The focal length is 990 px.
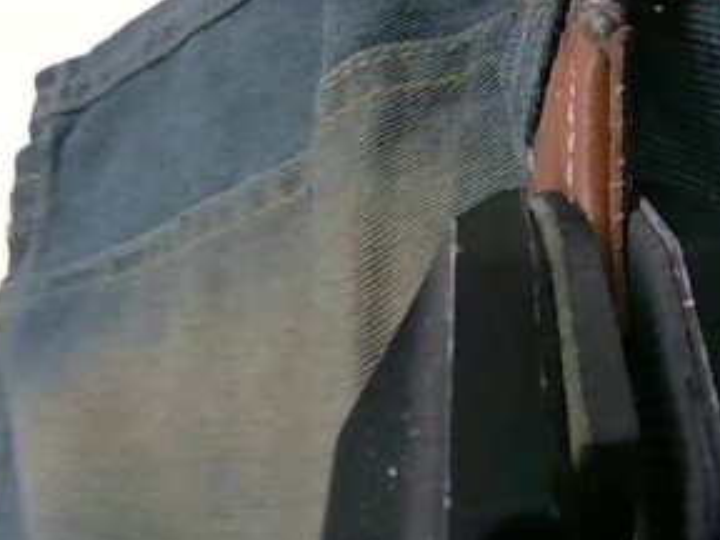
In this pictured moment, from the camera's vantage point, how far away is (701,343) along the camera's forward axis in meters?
0.063

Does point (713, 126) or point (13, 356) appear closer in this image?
point (713, 126)

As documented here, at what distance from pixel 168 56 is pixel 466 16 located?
12.1 cm

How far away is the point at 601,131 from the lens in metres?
0.083

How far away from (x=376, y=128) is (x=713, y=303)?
0.255 feet

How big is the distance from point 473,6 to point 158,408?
0.100 metres

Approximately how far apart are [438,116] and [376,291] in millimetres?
25

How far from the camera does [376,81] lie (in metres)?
0.138

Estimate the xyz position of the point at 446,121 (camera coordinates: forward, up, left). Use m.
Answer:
(0.130, 0.020, -0.011)

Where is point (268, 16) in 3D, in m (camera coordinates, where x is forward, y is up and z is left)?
(0.203, 0.052, 0.019)

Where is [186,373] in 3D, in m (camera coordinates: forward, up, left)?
(0.187, -0.019, 0.031)

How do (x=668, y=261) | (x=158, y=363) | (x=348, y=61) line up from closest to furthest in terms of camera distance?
1. (x=668, y=261)
2. (x=348, y=61)
3. (x=158, y=363)

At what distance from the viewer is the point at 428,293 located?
0.073 metres

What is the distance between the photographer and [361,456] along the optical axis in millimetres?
66

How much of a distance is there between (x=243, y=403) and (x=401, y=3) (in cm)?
7.0

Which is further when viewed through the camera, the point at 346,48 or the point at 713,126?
the point at 346,48

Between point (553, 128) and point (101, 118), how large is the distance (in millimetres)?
195

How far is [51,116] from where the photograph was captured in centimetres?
28.7

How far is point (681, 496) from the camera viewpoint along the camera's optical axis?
0.203 feet

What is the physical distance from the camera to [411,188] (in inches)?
5.16

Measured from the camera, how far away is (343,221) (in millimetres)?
138

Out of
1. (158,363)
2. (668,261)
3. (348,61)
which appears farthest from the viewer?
(158,363)

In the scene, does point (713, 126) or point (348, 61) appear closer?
point (713, 126)
